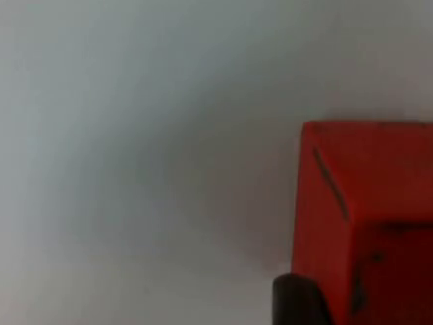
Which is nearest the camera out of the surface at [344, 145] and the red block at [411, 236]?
the red block at [411, 236]

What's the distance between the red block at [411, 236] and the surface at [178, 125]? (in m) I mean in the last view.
0.063m

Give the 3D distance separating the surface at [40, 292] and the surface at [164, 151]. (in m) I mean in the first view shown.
0.048m

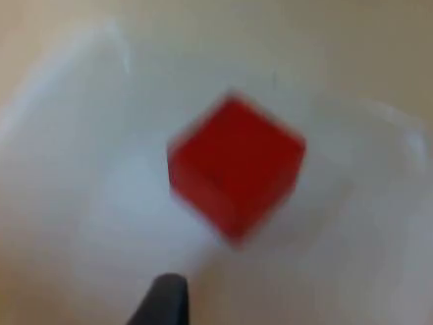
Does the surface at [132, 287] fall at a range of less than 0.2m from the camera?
no

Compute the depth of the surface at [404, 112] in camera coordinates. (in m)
0.360m

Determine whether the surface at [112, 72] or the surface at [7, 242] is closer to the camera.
the surface at [7, 242]

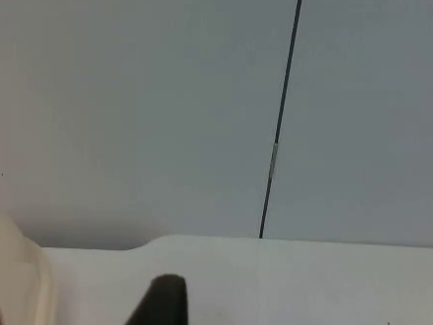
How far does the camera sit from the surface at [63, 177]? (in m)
0.659m

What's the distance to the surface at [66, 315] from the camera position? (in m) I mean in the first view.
0.152m

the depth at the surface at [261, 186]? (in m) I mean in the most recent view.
0.671m

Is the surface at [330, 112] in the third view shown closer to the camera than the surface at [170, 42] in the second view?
no

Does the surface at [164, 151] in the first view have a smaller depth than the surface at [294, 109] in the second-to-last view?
yes

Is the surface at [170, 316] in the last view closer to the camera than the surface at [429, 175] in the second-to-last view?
yes

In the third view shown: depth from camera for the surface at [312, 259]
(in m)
0.711m

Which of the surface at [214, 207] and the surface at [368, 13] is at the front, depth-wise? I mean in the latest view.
the surface at [368, 13]

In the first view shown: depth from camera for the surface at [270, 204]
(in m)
0.148m

